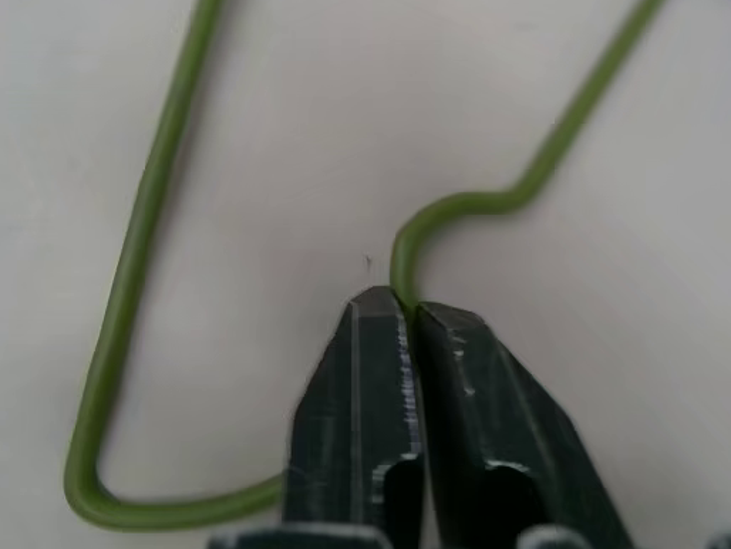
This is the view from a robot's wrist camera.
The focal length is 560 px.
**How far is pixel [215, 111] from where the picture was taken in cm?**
10.9

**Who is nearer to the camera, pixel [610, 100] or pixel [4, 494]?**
pixel [4, 494]

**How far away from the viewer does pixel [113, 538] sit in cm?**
9.1

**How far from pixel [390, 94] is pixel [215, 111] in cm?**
3.5

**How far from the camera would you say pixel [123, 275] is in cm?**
10.0

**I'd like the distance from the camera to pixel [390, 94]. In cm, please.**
11.6

